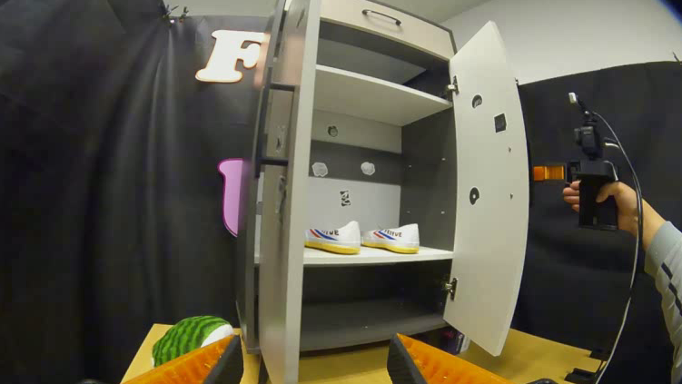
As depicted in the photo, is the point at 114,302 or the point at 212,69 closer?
the point at 114,302

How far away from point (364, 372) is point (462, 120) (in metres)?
0.722

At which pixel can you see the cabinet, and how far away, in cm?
(371,153), 91.2 cm

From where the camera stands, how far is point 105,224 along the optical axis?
638 mm

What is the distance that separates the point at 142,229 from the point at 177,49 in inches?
30.75

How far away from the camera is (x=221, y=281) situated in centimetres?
90.9

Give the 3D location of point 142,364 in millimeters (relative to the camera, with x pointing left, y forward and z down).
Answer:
(455, 436, 451)

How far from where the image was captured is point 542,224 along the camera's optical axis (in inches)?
39.37

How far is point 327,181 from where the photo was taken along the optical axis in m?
0.862

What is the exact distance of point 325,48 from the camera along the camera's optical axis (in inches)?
28.15

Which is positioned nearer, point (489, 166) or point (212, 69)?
point (489, 166)

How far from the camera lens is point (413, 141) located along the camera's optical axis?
0.890 meters

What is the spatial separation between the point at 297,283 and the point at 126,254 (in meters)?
0.778

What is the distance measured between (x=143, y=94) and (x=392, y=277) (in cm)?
110.0

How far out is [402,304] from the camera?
0.734 meters

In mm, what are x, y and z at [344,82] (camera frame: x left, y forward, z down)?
(-13, 661, -304)

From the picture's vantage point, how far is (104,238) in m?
0.629
